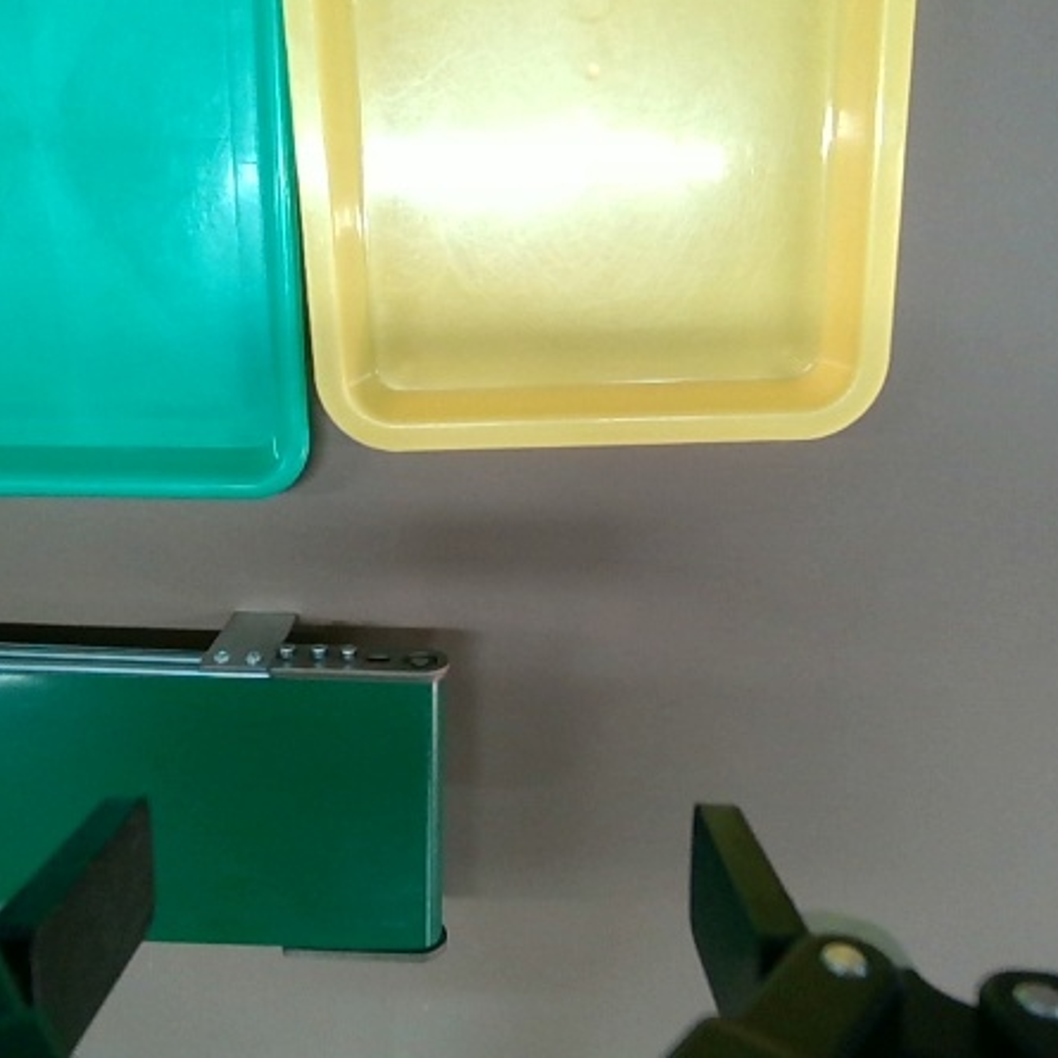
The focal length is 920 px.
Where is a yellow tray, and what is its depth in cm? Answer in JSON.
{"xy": [597, 148], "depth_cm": 42.5}
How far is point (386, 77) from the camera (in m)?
0.42
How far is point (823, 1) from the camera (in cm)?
40.6
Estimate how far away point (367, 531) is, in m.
0.48
